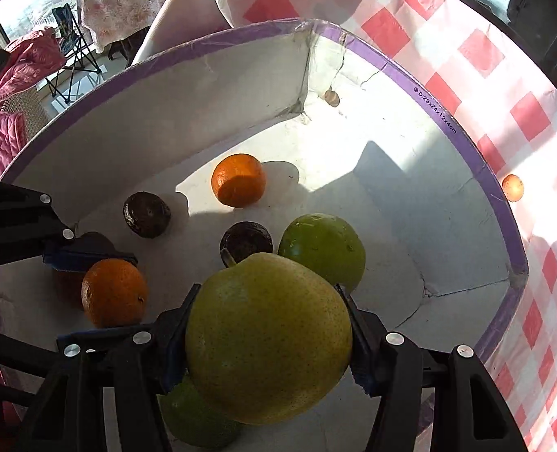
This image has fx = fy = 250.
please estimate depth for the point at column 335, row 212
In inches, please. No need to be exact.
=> Its depth is about 9 inches.
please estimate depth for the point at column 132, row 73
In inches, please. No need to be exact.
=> Its depth is about 5 inches.
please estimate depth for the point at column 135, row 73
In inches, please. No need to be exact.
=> Its depth is about 5 inches.
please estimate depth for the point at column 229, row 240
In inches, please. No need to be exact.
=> Its depth is about 7 inches.
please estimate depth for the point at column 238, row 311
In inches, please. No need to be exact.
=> Its depth is about 3 inches.
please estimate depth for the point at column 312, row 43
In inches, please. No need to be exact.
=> Its depth is about 7 inches.
